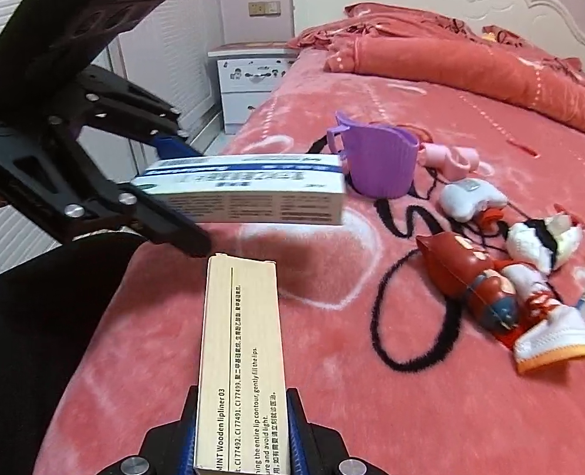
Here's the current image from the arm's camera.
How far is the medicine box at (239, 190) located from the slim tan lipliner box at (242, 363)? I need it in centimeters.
Approx. 8.3 centimetres
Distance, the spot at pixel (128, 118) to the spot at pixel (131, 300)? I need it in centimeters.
Approx. 11.1 centimetres
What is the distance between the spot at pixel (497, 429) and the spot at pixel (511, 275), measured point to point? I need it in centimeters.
Approx. 10.5 centimetres
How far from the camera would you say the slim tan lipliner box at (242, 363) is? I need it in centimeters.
Approx. 10.7 centimetres
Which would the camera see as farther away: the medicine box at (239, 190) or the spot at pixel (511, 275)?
The spot at pixel (511, 275)
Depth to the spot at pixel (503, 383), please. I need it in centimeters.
Approx. 15.6 centimetres
